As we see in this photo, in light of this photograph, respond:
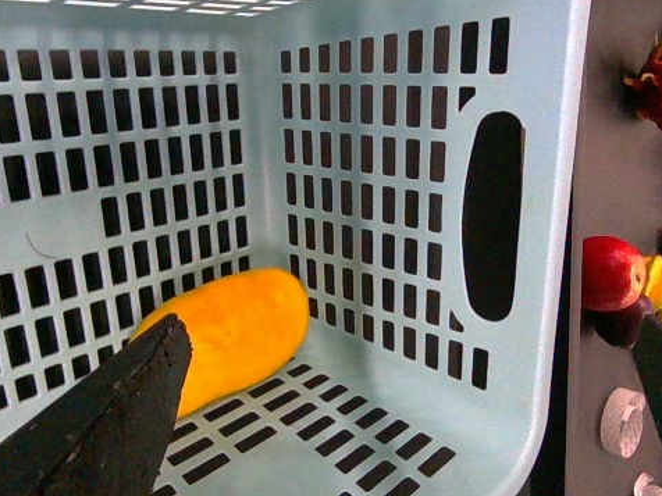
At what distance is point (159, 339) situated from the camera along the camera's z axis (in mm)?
92

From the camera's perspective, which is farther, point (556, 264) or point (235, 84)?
point (235, 84)

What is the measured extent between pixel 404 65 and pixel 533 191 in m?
0.093

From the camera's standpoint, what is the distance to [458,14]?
0.825ft

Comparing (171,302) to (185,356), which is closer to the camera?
(185,356)

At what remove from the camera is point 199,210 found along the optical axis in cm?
35.1

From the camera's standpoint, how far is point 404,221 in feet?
1.027

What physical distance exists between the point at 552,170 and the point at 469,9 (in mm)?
83

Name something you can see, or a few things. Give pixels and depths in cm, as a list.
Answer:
- mango (230, 331): 33.2 cm

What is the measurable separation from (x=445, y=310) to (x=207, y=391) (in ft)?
0.470

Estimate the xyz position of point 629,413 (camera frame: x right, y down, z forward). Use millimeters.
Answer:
(472, 262, 865)

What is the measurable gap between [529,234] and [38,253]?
0.247 meters

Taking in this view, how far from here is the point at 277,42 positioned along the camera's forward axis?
1.103ft

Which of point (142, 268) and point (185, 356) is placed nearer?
point (185, 356)

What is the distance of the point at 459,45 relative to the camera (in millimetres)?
256

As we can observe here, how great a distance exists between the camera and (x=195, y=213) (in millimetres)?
349

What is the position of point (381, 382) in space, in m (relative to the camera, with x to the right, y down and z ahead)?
(0.031, 0.081, 0.338)

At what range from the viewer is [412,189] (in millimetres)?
303
